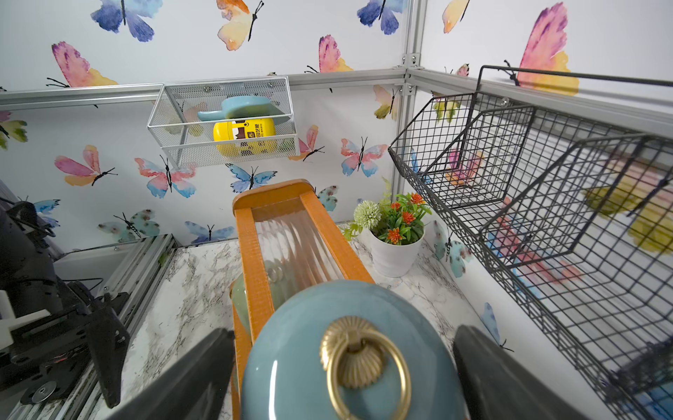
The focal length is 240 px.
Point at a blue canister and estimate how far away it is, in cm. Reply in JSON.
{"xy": [347, 338], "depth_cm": 7.3}
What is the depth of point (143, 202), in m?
0.656
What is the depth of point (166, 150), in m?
0.444
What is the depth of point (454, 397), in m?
0.075
